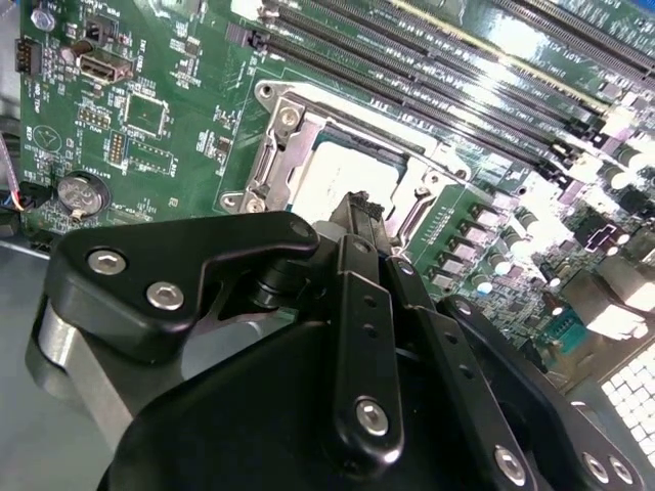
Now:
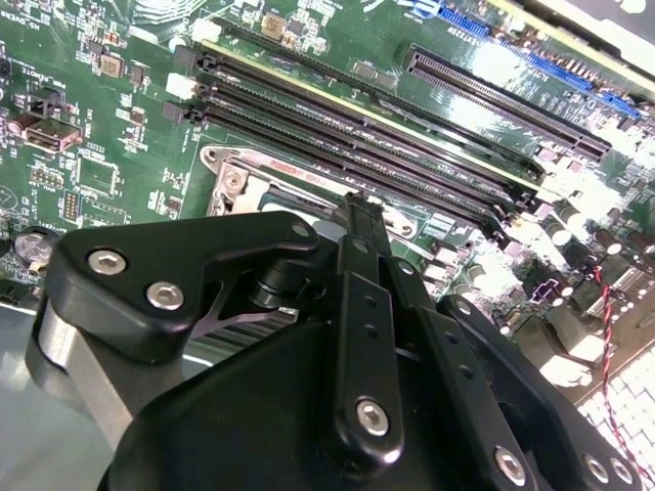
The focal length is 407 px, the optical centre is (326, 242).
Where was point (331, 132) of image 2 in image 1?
[392, 64]
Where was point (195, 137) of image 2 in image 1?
[251, 71]
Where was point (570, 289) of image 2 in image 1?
[626, 237]
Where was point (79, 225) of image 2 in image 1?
[122, 171]
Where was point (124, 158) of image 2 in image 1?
[175, 94]
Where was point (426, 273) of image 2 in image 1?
[479, 220]
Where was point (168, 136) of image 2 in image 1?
[222, 70]
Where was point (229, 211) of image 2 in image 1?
[281, 151]
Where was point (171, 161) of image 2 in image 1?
[224, 97]
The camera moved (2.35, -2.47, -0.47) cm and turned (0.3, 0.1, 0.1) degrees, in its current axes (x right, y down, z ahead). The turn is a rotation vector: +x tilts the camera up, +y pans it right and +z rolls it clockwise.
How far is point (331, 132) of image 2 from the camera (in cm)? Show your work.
In image 1: (392, 64)
Lens distortion: small
Corrected for the turn = (392, 64) rotated by (-0.3, -0.1, -0.1) degrees = (391, 66)
Shift in y = 66 - 132 = -66 px
Pixels from centre = 66 - 242 = -176 px
Depth = (focal length × move down - pixels from centre × move ahead) / shift = (407 × (-2.47) - (-176) × (-0.47)) / (-66) = (-1005.29 - 82.72) / (-66) = -1088.01 / (-66) = 16.5 cm
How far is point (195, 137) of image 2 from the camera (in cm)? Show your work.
In image 1: (251, 71)
Lens distortion: small
Corrected for the turn = (251, 71) rotated by (-0.3, -0.1, -0.1) degrees = (250, 74)
Shift in y = 74 - 137 = -63 px
Pixels from centre = 74 - 242 = -168 px
Depth = (focal length × move down - pixels from centre × move ahead) / shift = (407 × (-2.47) - (-168) × (-0.47)) / (-63) = (-1005.29 - 78.96) / (-63) = -1084.25 / (-63) = 17.2 cm
